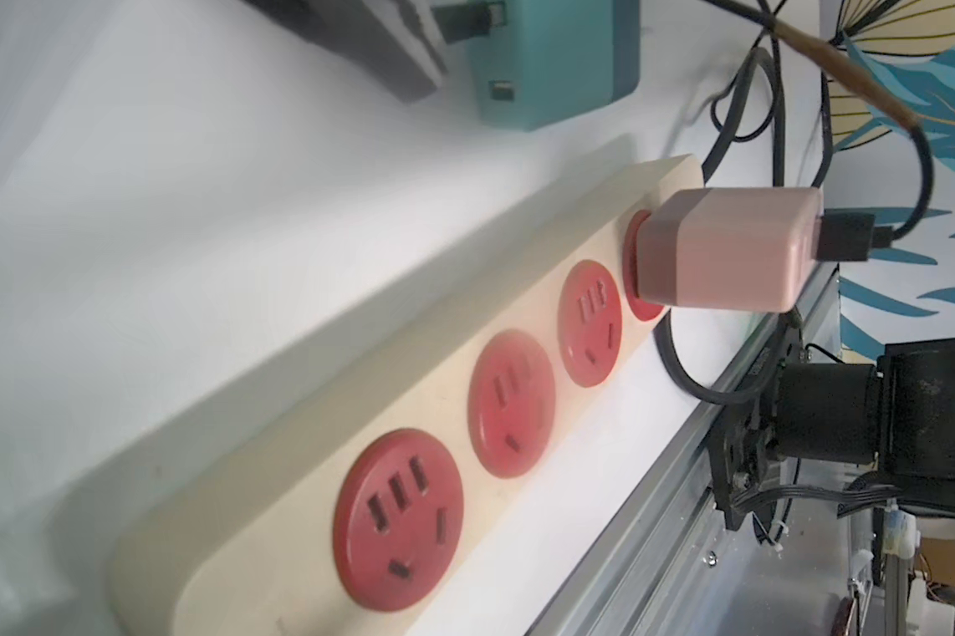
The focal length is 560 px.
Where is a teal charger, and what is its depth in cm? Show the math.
Location: (556, 53)
Endpoints: (469, 57), (639, 11)
Size in the image = sqrt((639 - 469)^2 + (57 - 11)^2) = 176 px
Physical size ≈ 5.2 cm
Depth = focal length * physical size / size in the image = 560 * 5.2 / 176 = 16.5 cm
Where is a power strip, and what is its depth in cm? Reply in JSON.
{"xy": [272, 582], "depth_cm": 10.3}
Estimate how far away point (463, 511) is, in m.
0.138
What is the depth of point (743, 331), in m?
0.382
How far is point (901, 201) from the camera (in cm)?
56.9
